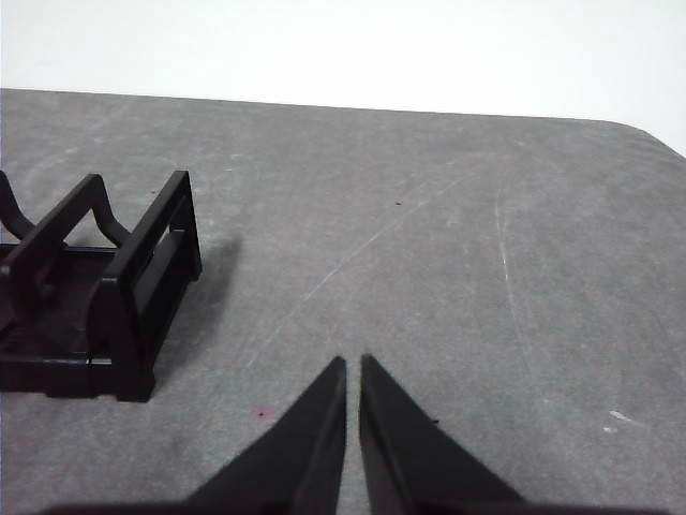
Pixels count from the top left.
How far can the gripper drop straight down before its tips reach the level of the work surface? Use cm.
11.6
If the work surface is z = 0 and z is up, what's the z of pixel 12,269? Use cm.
7.4
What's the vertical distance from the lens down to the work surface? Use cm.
20.9
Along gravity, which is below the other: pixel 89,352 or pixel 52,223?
pixel 89,352
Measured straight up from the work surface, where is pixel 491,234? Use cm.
0.0
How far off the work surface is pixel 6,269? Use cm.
7.5
